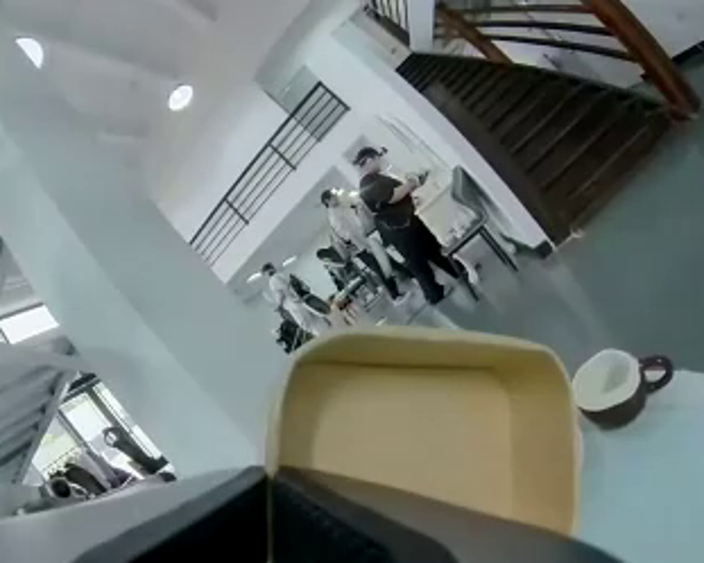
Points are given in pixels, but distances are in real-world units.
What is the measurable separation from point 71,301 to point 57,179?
0.24 metres

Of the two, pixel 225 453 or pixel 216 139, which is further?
pixel 216 139

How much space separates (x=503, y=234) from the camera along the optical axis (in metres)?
2.87

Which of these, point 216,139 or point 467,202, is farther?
point 216,139

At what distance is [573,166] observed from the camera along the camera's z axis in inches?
92.15

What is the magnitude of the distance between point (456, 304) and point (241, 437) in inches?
105.02

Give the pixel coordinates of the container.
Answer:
(431,435)

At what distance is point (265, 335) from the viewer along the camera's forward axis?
2.287 feet

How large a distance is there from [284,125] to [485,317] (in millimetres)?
5093

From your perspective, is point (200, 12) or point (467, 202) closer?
point (467, 202)

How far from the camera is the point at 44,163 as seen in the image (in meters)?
0.47

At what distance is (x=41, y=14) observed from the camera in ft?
8.01

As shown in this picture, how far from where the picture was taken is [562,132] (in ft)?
8.29

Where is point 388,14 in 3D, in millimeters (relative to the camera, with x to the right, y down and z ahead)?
(817, -4540, 5150)

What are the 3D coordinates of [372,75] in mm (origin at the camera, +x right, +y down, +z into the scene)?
(187, -1409, 2200)

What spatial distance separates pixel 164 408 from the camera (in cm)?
49.6

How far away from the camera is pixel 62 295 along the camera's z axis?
487mm

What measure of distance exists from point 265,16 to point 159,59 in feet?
6.97
